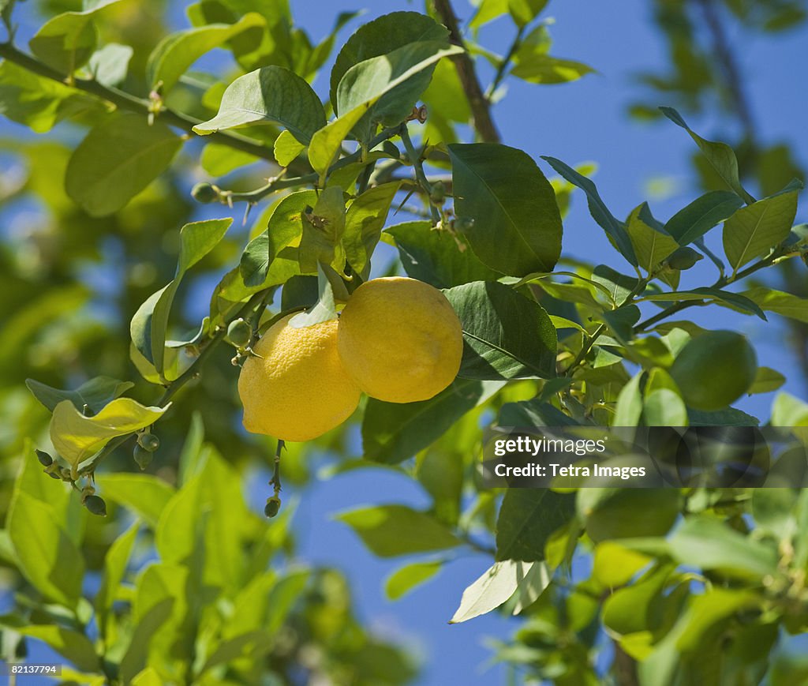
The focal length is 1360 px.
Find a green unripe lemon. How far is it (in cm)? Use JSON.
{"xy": [714, 369], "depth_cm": 63.4}
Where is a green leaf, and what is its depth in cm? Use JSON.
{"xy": [163, 298], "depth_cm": 74.8}
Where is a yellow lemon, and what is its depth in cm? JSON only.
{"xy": [400, 339], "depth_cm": 69.3}
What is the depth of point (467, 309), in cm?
76.4
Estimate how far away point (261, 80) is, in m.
0.733
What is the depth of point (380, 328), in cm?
69.7
